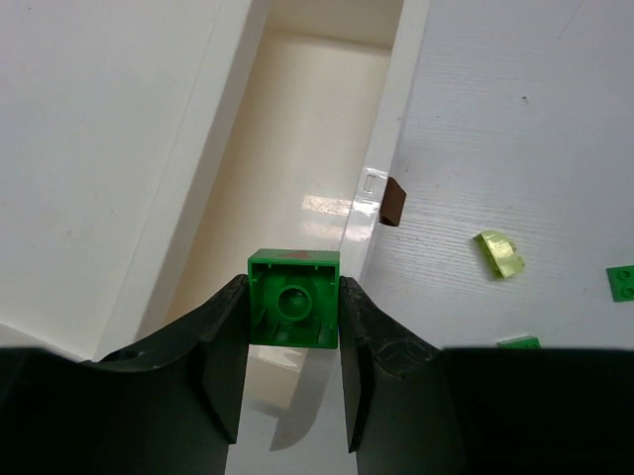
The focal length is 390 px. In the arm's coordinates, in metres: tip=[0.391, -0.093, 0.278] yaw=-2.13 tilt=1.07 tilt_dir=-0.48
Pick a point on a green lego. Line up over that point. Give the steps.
Green lego: pixel (293, 309)
Spot straight below the gripper: (295, 285)
Offset right in the picture ≈ 0.001 m
Offset up in the picture ≈ -0.010 m
Picture right, in the arm's axes = (cos(yaw), sin(yaw)) = (cos(-2.13), sin(-2.13)) = (-0.531, -0.848)
Picture up, in the arm's axes = (-sin(yaw), cos(yaw)) = (0.848, -0.531)
Move = offset right × picture right + offset up × picture up = 0.001 × (-0.531, -0.848) + (-0.010) × (0.848, -0.531) = (-0.009, 0.004) m
New position = tip + move = (0.391, -0.093) + (-0.009, 0.004) = (0.382, -0.089) m
Distance to move = √((-0.009)² + 0.004²) = 0.010 m
Lined up already (within 0.02 m)? 0.010 < 0.02, so yes
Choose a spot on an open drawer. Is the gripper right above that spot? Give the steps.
Open drawer: pixel (310, 129)
Spot straight below the gripper: (295, 285)
Offset right in the picture ≈ -0.008 m (measured in the arm's xy plane; from this camera angle, the point appears right of the landing spot)
Offset up in the picture ≈ 0.113 m
Picture right, in the arm's axes = (cos(yaw), sin(yaw)) = (cos(-2.13), sin(-2.13)) = (-0.531, -0.848)
Picture up, in the arm's axes = (-sin(yaw), cos(yaw)) = (0.848, -0.531)
Move = offset right × picture right + offset up × picture up = -0.008 × (-0.531, -0.848) + 0.113 × (0.848, -0.531) = (0.100, -0.053) m
New position = tip + move = (0.391, -0.093) + (0.100, -0.053) = (0.491, -0.146) m
Distance to move = √(0.100² + (-0.053)²) = 0.113 m
Lined up (within 0.02 m)? 0.113 ≥ 0.02, so no
